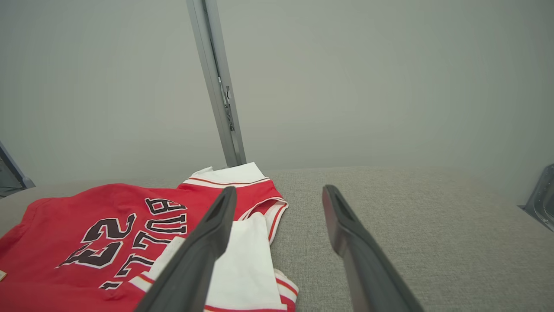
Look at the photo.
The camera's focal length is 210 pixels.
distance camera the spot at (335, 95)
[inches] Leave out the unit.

23.7

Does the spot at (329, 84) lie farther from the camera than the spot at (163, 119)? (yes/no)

No

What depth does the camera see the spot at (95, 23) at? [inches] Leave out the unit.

22.5

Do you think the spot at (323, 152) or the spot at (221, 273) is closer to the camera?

spot at (221, 273)

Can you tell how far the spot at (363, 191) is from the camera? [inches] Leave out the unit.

13.1

